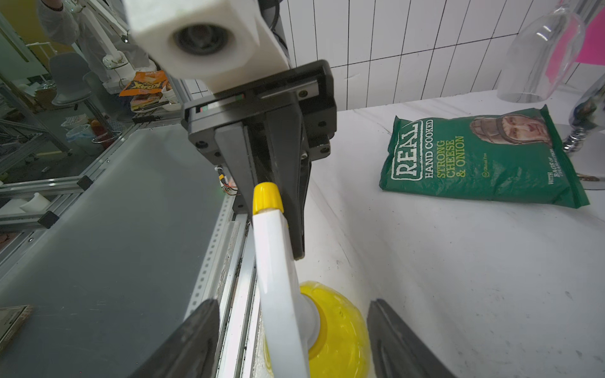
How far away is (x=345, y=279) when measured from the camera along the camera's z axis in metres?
0.297

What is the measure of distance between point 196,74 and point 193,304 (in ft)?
1.016

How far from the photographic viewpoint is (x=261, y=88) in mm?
132

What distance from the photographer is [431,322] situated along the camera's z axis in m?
0.252

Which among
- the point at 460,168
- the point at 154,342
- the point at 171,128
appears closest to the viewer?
the point at 154,342

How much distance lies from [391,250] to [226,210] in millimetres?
301

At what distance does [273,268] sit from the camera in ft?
0.260

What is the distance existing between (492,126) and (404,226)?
0.220m

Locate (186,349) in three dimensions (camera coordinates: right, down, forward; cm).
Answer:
(-3.7, 4.7, 6.5)

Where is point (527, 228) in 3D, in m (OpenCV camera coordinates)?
(0.319, 0.052, 0.316)

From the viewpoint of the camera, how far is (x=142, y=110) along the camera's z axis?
0.766 m

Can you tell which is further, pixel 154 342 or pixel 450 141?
pixel 450 141

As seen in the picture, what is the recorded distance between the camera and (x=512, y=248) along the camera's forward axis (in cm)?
29.9

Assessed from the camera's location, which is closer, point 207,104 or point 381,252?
point 207,104

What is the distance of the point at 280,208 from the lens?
0.092 m

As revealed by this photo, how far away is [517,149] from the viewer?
13.31 inches

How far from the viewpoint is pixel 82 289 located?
0.336 m

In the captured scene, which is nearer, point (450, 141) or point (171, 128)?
point (450, 141)

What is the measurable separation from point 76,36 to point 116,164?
2.505 ft

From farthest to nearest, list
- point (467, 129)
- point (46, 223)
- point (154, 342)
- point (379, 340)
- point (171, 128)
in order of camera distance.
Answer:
point (171, 128) → point (46, 223) → point (467, 129) → point (154, 342) → point (379, 340)

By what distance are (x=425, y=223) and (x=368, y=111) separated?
1.192 feet

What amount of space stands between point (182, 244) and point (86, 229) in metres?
0.250

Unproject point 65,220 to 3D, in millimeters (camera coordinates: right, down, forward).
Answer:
(-541, 67, 460)
